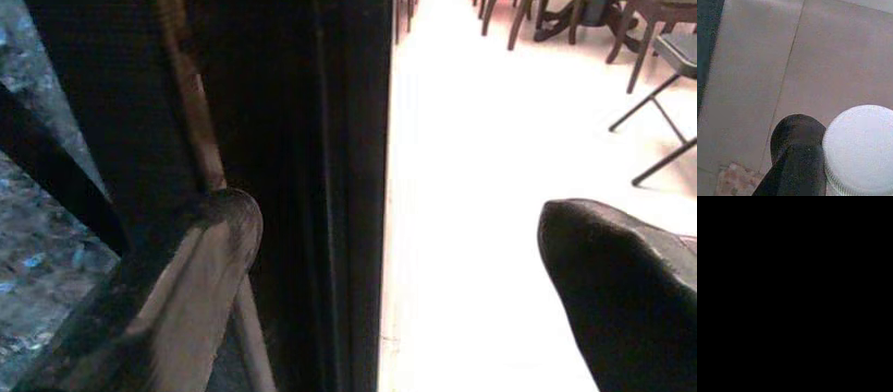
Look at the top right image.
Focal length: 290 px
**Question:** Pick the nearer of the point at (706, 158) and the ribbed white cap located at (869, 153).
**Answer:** The ribbed white cap located at (869, 153).

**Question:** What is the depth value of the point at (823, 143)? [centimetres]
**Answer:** 8.2 cm.

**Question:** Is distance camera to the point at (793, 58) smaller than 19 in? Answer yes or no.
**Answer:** No.

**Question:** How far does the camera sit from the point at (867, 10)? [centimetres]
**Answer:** 63.2 cm.

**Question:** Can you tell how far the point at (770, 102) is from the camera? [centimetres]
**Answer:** 71.5 cm.

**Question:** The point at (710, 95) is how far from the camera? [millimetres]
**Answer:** 766 mm.

